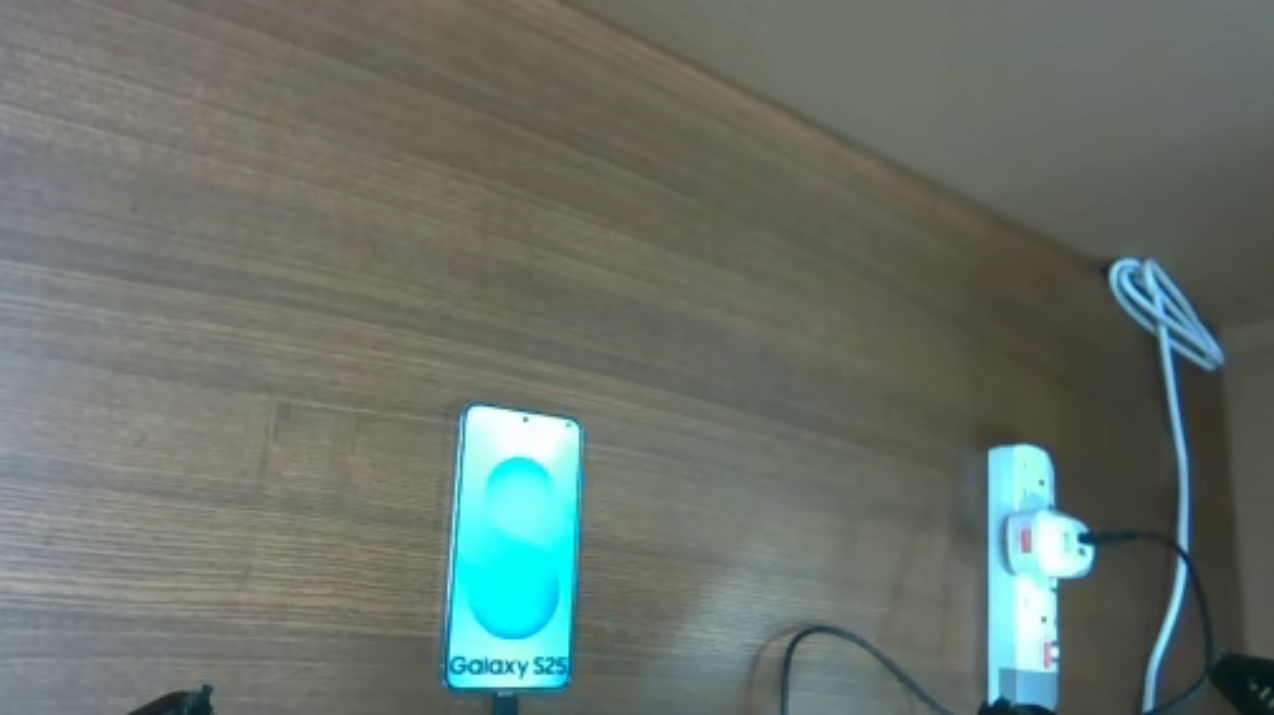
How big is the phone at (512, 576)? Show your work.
Physical size ~ 14.6 cm
Edges: (506, 691), (521, 411)
Size in the image = sqrt((521 - 506)**2 + (691 - 411)**2) = 280 px
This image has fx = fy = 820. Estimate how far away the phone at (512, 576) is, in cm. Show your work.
Depth = focal length * physical size / size in the image = 820 * 14.6 / 280 = 42.8 cm
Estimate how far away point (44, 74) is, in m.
0.357
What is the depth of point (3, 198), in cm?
34.2
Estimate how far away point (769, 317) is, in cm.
56.0
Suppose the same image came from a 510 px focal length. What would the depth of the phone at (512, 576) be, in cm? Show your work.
Depth = focal length * physical size / size in the image = 510 * 14.6 / 280 = 26.6 cm
